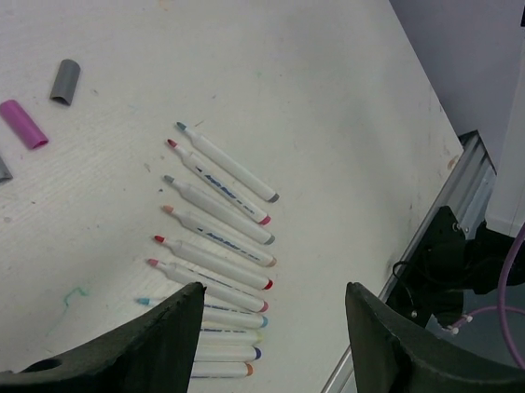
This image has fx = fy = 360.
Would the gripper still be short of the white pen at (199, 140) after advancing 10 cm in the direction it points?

Yes.

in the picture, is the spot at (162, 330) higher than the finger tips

No.

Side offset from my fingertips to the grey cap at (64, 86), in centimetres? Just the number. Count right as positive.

-15.4

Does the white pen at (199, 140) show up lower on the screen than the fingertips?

No.

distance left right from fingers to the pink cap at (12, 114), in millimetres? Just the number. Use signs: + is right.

-175

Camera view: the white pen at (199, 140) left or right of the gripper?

left

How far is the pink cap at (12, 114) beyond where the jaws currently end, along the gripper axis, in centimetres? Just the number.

12.8

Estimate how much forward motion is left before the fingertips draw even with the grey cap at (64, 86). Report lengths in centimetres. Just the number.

16.0

